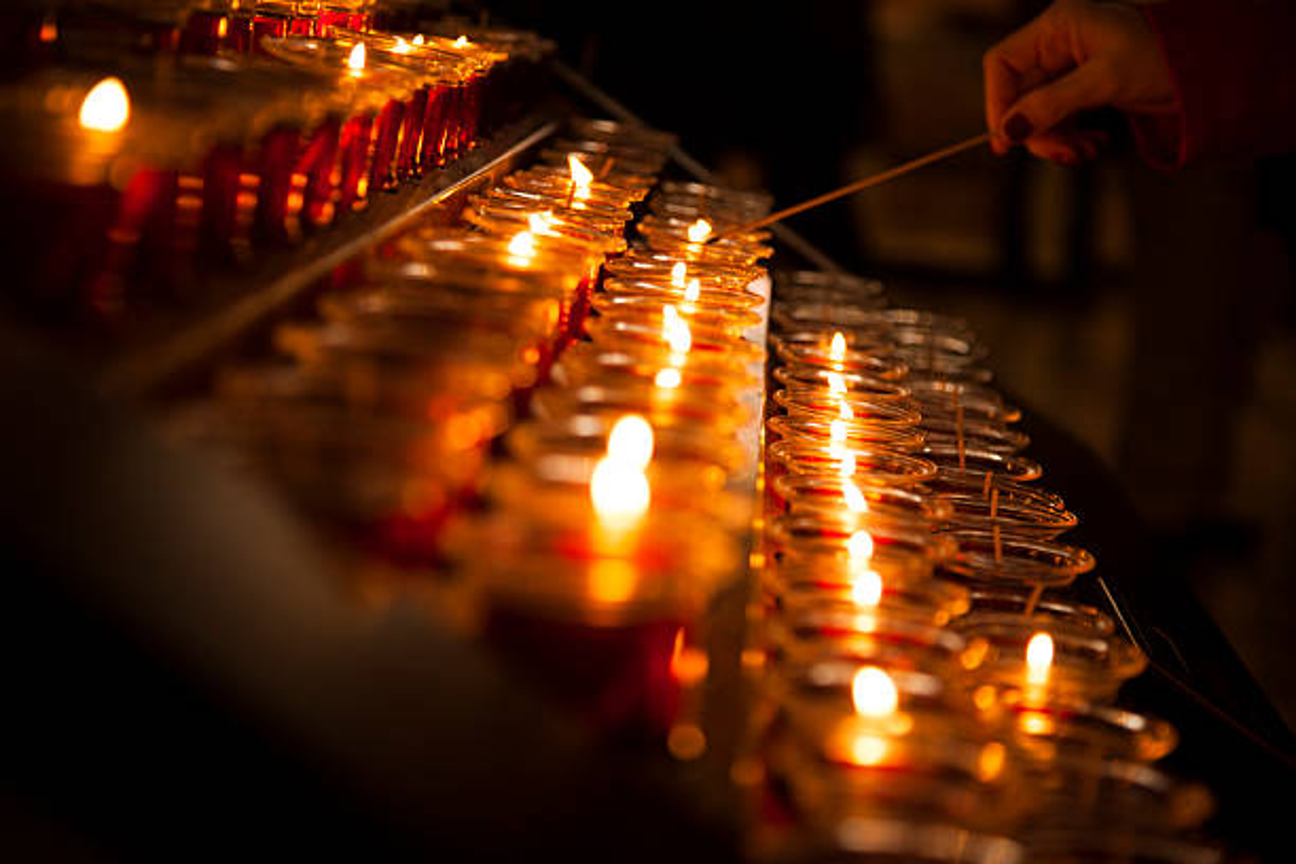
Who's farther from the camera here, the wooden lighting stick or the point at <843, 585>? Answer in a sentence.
The wooden lighting stick is further away.
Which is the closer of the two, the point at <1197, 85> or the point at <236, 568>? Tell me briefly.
Looks like the point at <236, 568>.
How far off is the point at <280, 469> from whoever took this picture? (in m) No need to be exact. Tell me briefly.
Roughly 0.89 metres from the viewpoint.
